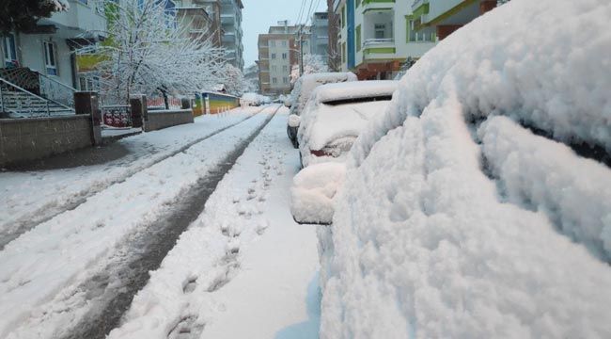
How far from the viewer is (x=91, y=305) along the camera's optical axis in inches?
123

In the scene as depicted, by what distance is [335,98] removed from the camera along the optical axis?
5883 millimetres

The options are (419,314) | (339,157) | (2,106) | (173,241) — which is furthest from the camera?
(2,106)

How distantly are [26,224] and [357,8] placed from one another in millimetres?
30934

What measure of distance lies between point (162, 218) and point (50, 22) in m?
17.7

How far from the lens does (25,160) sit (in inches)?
406

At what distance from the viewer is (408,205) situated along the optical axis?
1147 mm

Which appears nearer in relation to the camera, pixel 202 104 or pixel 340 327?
pixel 340 327

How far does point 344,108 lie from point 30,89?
18.7m

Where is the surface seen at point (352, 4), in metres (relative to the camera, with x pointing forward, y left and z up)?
(34.75, -3.87, 13.71)

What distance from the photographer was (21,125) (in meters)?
10.2

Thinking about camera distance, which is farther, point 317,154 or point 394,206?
point 317,154

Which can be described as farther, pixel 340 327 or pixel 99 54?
pixel 99 54

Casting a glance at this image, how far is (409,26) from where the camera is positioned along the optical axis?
28.3 metres

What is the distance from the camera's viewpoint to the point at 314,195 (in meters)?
1.83

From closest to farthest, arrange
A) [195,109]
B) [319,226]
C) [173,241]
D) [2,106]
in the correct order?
[319,226]
[173,241]
[2,106]
[195,109]

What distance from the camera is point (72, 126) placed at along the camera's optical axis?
12.7 meters

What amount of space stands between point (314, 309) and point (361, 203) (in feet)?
5.27

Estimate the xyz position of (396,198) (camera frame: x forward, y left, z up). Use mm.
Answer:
(1224, -265, -84)

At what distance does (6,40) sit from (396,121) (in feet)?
79.3

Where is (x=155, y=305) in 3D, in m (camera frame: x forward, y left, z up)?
(3.09, 1.11, -1.01)

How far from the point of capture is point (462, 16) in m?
14.5

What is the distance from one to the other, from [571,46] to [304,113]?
6844 millimetres
